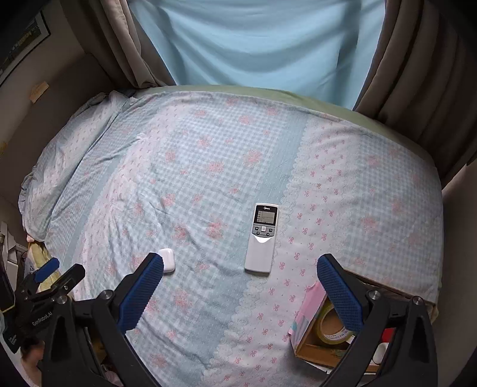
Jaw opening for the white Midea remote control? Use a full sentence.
A gripper closing on the white Midea remote control needs an opening of about 5.7 cm.

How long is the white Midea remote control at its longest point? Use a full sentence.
Taking its longest dimension, the white Midea remote control measures about 15.4 cm.

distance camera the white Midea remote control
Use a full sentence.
The white Midea remote control is at a depth of 38.3 cm.

